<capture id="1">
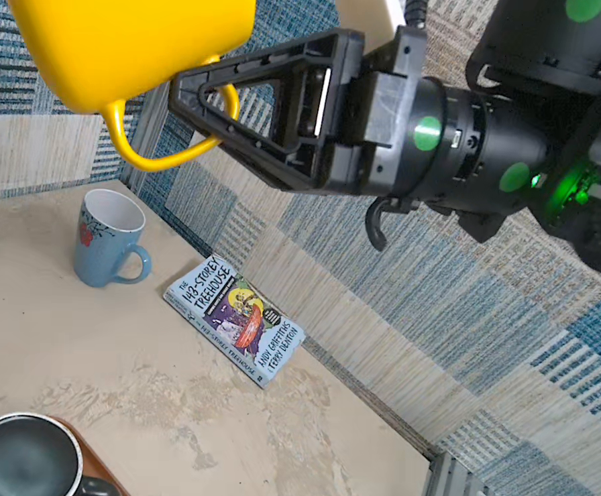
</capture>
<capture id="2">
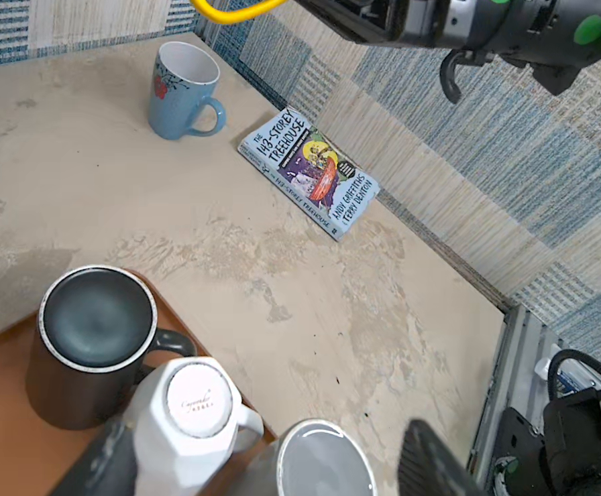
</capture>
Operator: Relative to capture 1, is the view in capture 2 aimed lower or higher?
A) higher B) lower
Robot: B)
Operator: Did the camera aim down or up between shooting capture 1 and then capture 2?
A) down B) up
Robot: A)
